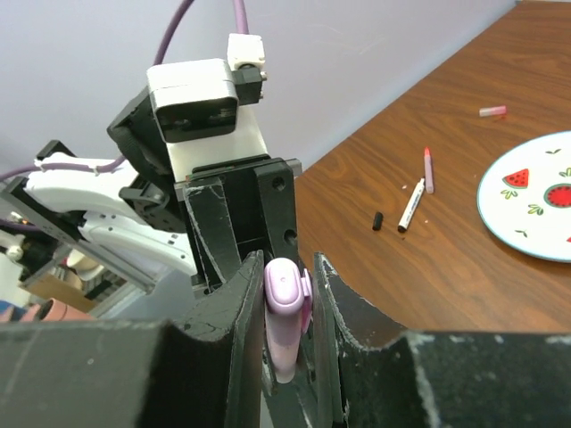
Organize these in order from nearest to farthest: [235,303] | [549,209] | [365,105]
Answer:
[235,303] → [549,209] → [365,105]

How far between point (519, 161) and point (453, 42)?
40.8 cm

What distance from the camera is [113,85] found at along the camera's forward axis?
59.1 centimetres

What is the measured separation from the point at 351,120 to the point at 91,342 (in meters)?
0.794

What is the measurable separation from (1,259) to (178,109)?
116.48 inches

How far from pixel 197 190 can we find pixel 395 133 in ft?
1.906

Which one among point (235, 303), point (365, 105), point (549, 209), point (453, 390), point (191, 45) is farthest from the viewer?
point (365, 105)

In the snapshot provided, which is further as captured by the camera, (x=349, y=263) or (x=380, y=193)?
(x=380, y=193)

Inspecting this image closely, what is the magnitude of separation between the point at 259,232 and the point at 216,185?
0.154ft

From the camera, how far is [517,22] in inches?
27.59

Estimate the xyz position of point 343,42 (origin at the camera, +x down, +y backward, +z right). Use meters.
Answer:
(-0.350, -0.688, 0.099)

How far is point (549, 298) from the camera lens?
15.20 inches

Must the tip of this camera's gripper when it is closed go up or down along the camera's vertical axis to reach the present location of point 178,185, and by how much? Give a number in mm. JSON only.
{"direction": "up", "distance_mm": 38}

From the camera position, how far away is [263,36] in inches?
24.94

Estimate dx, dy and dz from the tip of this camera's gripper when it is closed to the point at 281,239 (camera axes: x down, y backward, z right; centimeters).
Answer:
(-0.6, -5.8, -0.5)

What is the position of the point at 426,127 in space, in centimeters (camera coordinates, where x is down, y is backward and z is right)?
(-17.2, -65.4, 25.1)

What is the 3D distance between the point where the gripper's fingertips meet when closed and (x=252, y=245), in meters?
0.083

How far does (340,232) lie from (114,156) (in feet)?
1.432

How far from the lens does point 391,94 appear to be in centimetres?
77.0

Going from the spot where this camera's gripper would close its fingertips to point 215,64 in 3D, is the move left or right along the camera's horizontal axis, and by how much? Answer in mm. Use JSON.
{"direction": "left", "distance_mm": 38}

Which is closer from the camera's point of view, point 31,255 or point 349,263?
point 349,263

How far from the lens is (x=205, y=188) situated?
7.58 inches

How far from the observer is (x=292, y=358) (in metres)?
0.169

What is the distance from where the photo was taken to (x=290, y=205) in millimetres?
208

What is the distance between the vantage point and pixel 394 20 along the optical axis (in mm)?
700

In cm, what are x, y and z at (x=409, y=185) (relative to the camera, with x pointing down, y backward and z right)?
(-5.8, -59.2, 19.6)

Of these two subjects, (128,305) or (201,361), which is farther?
(128,305)
